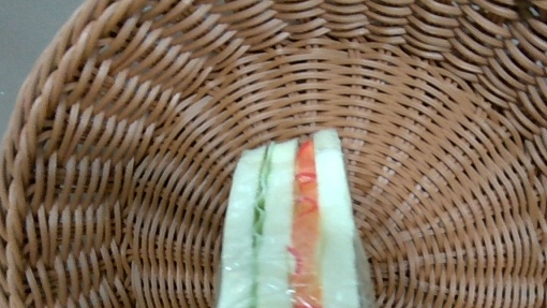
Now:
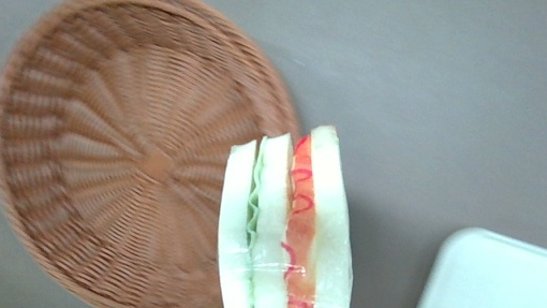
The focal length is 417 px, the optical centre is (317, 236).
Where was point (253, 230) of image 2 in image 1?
moved
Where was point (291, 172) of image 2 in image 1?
moved
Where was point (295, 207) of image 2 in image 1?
moved
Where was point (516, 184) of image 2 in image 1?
out of view
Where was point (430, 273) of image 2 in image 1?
out of view
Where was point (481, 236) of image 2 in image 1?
out of view
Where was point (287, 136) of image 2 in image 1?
moved
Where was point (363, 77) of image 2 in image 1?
out of view
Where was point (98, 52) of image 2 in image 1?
[289, 28]
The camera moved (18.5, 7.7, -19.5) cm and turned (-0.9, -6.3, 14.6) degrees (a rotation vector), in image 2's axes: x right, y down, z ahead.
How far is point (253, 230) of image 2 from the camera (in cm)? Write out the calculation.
Match in image 1: it moved, so can't triangulate
Estimated depth ≈ 14.3 cm
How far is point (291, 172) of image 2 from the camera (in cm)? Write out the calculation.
Match in image 1: it moved, so can't triangulate
Estimated depth ≈ 15.1 cm
